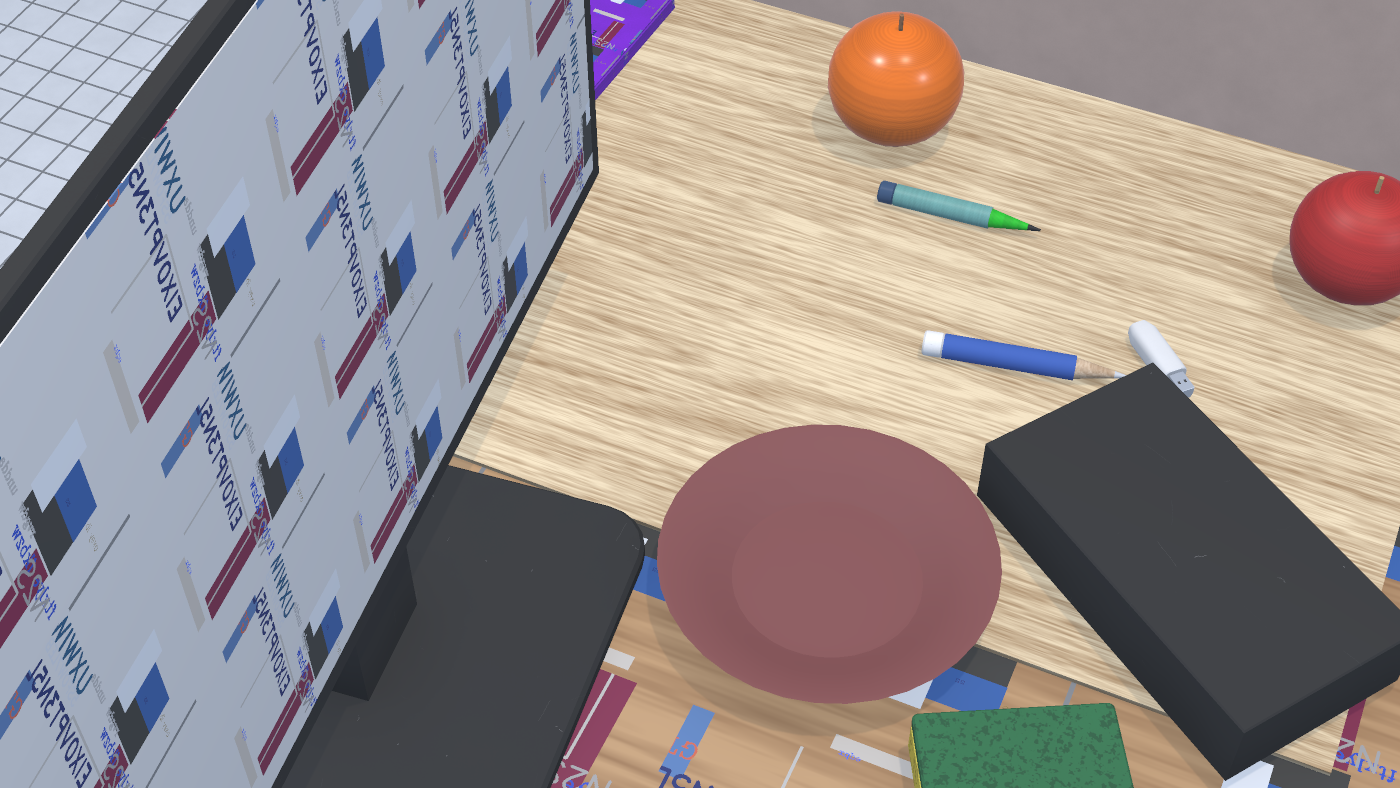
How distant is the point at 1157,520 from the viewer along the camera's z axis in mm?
906

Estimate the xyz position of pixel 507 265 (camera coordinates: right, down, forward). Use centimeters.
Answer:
(-8.7, -5.8, 89.7)

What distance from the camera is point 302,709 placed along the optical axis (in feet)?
2.551

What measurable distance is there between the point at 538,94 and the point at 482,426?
192 millimetres

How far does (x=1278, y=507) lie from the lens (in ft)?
2.989

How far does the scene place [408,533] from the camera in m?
0.853

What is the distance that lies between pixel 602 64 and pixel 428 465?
389 millimetres

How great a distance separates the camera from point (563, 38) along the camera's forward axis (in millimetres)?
899

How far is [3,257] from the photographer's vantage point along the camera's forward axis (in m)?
2.203

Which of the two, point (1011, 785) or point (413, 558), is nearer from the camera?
point (1011, 785)

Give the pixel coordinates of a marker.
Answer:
[948,207]

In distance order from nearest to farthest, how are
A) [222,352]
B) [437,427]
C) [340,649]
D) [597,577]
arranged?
[222,352] → [340,649] → [437,427] → [597,577]

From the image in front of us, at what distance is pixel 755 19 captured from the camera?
1209mm

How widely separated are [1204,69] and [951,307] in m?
0.499

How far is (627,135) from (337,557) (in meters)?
0.433

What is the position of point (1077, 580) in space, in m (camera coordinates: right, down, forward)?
(0.173, 0.086, 0.910)

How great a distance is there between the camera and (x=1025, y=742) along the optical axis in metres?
0.851

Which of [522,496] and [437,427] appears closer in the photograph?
[437,427]
